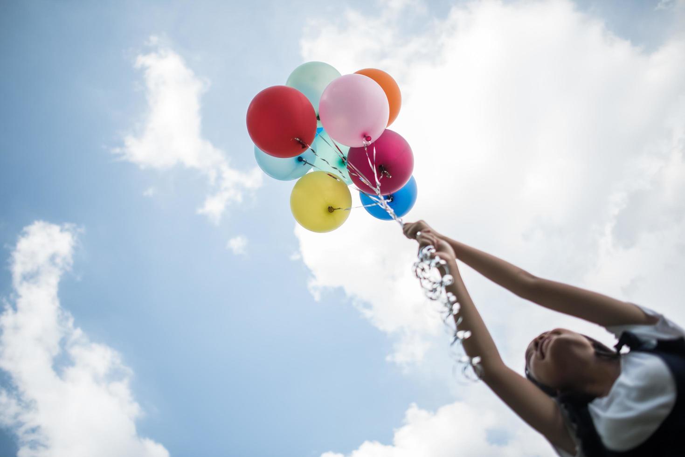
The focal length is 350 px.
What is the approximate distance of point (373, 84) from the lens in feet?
8.87

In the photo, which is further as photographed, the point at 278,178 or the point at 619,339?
the point at 278,178

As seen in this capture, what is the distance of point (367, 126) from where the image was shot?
2.66 meters

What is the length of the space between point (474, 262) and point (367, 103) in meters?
1.57

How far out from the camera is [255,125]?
2.71 metres

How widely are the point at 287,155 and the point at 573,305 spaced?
2207 millimetres

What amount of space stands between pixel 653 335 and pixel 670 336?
45 millimetres

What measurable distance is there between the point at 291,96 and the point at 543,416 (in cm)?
245

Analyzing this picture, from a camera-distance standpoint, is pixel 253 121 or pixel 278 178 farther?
pixel 278 178

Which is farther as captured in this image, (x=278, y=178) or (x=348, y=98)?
(x=278, y=178)

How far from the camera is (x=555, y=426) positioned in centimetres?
127

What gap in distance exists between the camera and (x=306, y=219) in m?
3.05

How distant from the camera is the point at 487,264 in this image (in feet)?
4.92

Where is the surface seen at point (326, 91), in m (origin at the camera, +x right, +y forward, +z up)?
(-0.12, 2.69, 1.04)

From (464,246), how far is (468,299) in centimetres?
25

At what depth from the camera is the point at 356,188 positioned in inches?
118

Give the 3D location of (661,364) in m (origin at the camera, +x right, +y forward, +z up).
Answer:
(1.00, 1.11, -0.43)

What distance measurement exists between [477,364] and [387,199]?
6.12 ft

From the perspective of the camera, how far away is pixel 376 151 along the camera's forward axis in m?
2.78

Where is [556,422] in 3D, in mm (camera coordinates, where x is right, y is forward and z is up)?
(767, 1271, -696)

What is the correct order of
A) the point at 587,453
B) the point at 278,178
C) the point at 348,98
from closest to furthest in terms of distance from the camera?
the point at 587,453 < the point at 348,98 < the point at 278,178

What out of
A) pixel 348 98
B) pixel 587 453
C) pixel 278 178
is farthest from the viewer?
pixel 278 178

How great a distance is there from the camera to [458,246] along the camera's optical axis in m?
1.55
